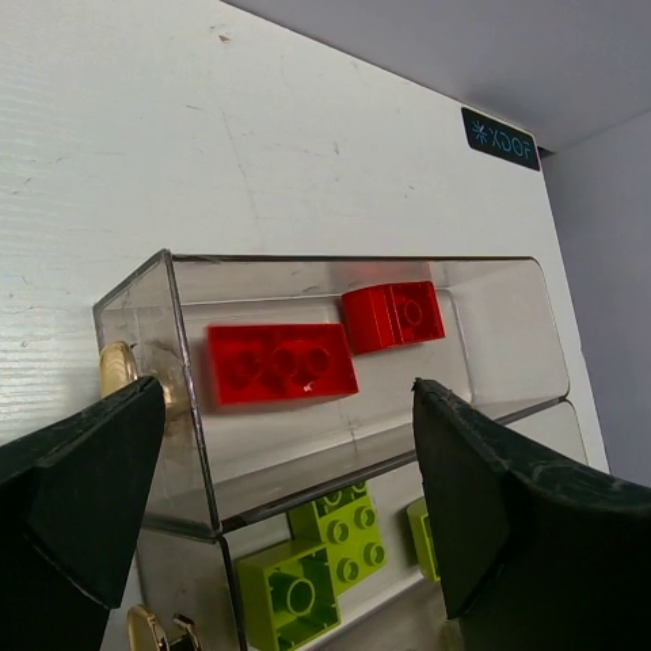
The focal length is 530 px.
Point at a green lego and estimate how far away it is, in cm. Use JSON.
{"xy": [419, 536], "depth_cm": 25.7}
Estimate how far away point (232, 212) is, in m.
0.25
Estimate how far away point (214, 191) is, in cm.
24.3
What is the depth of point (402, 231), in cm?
32.2
